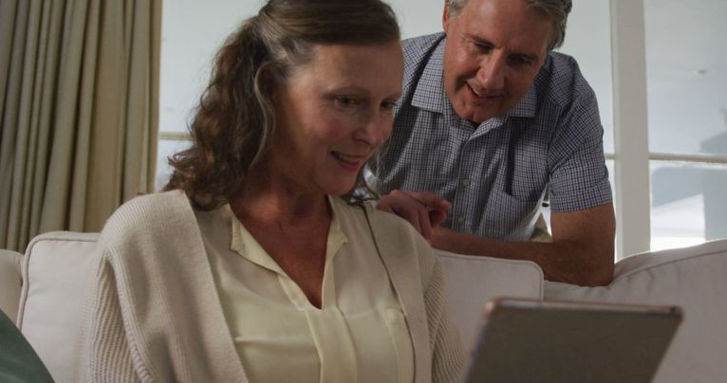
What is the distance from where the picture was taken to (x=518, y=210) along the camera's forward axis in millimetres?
1875

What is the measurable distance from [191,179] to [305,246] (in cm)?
19

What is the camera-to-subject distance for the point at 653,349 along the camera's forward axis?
78 centimetres

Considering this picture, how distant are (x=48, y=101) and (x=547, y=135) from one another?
134cm

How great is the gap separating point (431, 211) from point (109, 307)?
0.67m

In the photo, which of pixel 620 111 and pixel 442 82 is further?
pixel 620 111

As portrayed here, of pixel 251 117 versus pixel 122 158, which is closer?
pixel 251 117

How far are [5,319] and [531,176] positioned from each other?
3.68 feet

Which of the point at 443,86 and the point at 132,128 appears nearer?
the point at 443,86

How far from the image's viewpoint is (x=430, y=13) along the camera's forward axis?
110 inches

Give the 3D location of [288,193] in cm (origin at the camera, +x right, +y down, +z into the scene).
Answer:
(-11, 0, 131)

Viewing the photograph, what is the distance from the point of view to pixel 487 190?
1.88 meters

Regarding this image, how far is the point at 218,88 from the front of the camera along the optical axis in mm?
1328

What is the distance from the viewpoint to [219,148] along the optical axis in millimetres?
1292

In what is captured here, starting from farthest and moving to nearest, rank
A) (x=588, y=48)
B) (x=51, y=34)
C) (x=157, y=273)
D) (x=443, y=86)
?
(x=588, y=48), (x=51, y=34), (x=443, y=86), (x=157, y=273)

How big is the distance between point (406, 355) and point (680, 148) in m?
1.97

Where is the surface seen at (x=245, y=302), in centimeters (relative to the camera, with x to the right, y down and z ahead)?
(-15, 14, 116)

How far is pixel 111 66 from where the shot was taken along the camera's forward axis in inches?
97.0

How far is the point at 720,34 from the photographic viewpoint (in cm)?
298

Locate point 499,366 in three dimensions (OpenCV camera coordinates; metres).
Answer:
(0.11, 0.14, 0.71)

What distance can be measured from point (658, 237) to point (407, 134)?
132cm

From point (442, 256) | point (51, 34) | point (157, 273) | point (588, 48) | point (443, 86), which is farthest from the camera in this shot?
point (588, 48)

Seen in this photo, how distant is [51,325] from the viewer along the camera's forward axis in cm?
132
